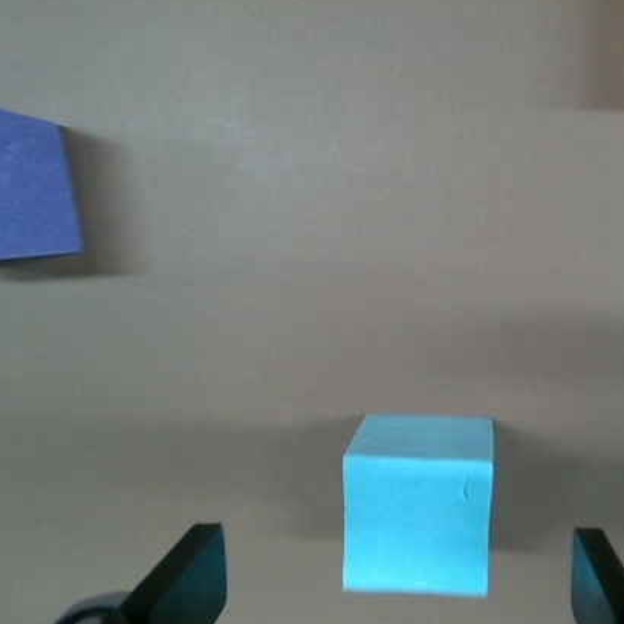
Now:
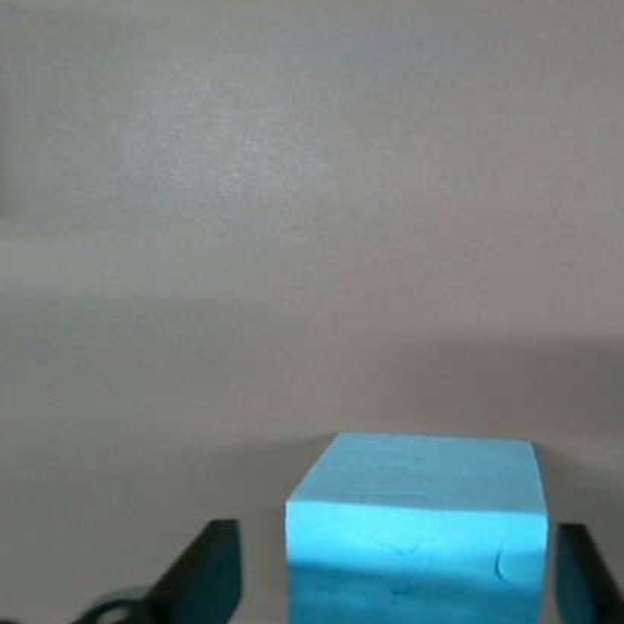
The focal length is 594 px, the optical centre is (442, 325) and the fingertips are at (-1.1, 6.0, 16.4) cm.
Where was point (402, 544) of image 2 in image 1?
[409, 481]
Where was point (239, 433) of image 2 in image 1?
[298, 416]
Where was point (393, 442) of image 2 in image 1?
[402, 420]
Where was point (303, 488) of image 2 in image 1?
[351, 448]
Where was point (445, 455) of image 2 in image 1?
[434, 427]
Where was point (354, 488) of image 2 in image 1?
[380, 448]
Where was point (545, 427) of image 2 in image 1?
[504, 407]
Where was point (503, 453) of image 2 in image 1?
[472, 426]
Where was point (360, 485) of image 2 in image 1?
[384, 446]
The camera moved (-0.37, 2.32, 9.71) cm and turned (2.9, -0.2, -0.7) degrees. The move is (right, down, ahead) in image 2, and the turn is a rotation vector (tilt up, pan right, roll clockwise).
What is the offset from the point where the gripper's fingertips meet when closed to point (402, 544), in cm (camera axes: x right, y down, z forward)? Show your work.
Same point in image 1: (409, 481)
Lens distortion: small
With the camera's turn undone = (409, 481) rotated by (-2.9, 0.2, 0.7) degrees = (408, 513)
Shift in y = 513 - 544 = -31 px
Pixels from centre = 513 - 325 = 188 px
Depth = (focal length * move down - pixels from centre * move ahead) / shift = (594 * 2.32 - 188 * 9.71) / (-31) = (1378.08 - 1825.48) / (-31) = -447.4 / (-31) = 14.4 cm
Right of the camera = (x - centre x) * depth / focal length = (402 - 442) * 14.4 / 594 = -1.0 cm
Down from the camera = (y - centre y) * depth / focal length = (544 - 325) * 14.4 / 594 = 5.3 cm
Offset = (right, down, depth) - fingertips = (-1.0, 5.3, 14.4) - (-1.1, 6.0, 16.4) = (0.1, -0.7, -2.0) cm
Between the fingers? yes
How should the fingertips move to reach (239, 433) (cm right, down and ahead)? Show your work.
Same point in image 1: (298, 416)
Lens distortion: small
With the camera's turn undone = (298, 416) rotated by (-2.9, 0.2, 0.7) degrees = (298, 445)
Shift in x = 298 - 239 = 59 px
Pixels from centre = 298 - 442 = -144 px
Depth = (focal length * move right - pixels from centre * move ahead) / shift = (594 * (-0.37) - (-144) * 9.71) / 59 = (-219.78 - (-1398.24)) / 59 = 1178.46 / 59 = 20.0 cm
Right of the camera = (x - centre x) * depth / focal length = (239 - 442) * 20.0 / 594 = -6.8 cm
Down from the camera = (y - centre y) * depth / focal length = (433 - 325) * 20.0 / 594 = 3.6 cm
Offset = (right, down, depth) - fingertips = (-6.8, 3.6, 20.0) - (-1.1, 6.0, 16.4) = (-5.7, -2.4, 3.6) cm
Between the fingers? no
